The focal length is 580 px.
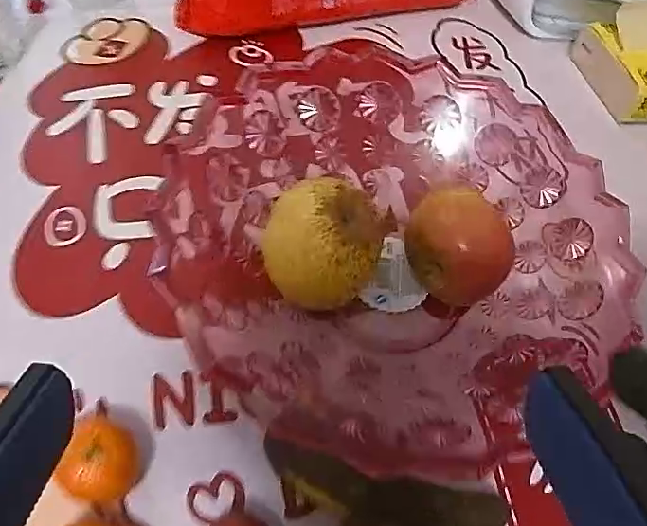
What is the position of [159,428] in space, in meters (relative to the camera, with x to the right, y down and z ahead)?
(-0.084, 0.088, 0.288)

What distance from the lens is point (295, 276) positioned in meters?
0.293

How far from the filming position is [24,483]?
0.088 metres

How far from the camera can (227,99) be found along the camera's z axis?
32.8cm

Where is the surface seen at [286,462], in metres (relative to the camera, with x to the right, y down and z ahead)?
(-0.016, 0.092, 0.256)

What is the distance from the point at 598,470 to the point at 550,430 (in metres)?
0.019

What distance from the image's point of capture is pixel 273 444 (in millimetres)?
267

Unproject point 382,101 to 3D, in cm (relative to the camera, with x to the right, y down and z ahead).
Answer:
(4.0, -10.7, 37.8)

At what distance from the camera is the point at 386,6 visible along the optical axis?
491 millimetres

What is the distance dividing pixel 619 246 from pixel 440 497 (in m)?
0.180

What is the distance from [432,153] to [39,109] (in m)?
0.292

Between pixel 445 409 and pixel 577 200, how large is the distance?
0.537 feet

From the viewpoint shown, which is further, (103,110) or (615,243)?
(103,110)

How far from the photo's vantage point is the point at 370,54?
36.6 centimetres

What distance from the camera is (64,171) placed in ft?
1.200

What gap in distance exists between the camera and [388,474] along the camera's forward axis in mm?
229

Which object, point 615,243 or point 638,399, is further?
point 615,243

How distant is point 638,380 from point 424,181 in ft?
0.850

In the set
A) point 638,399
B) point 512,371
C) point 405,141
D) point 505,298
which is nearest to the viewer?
point 638,399

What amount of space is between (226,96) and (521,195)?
19.8 centimetres

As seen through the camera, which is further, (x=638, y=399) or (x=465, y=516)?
(x=465, y=516)

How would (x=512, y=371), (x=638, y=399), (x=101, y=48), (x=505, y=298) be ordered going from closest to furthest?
1. (x=638, y=399)
2. (x=512, y=371)
3. (x=505, y=298)
4. (x=101, y=48)

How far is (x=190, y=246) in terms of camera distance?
282mm
